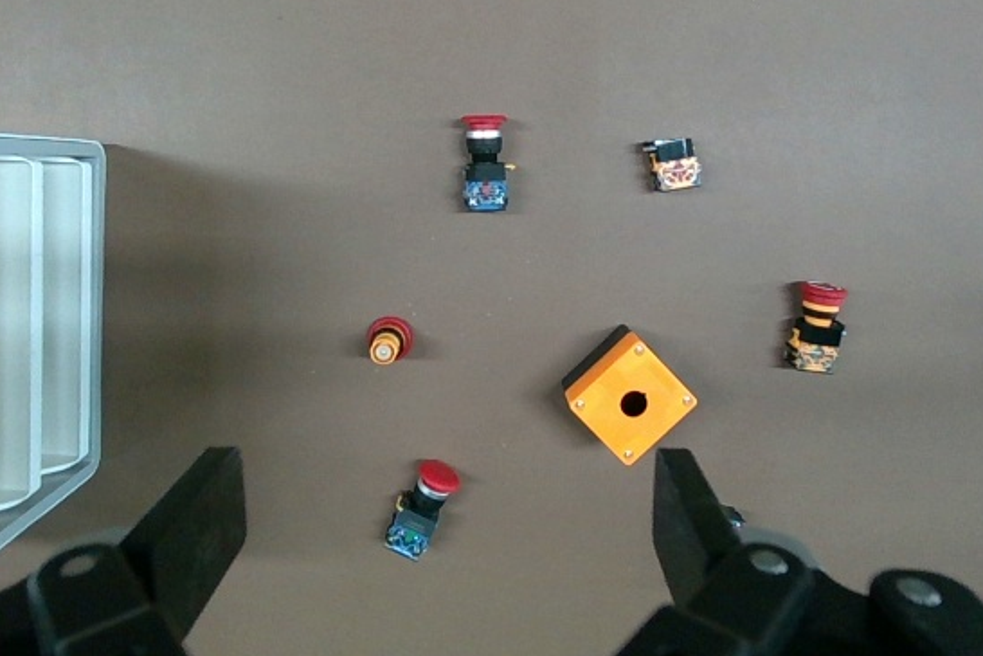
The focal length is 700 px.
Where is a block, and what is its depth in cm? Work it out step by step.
Position in the image: (629, 397)
Opposite edges: (590, 429), (661, 362)
Size in the image = √((661 − 590)² + (429 − 362)²) = 98 px
Real size ≈ 7.7 cm
Depth = focal length × real size ÷ size in the image = 700 × 7.7 ÷ 98 = 55.0 cm
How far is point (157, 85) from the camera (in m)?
0.58
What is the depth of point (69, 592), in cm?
10.0
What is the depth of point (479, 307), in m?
0.61
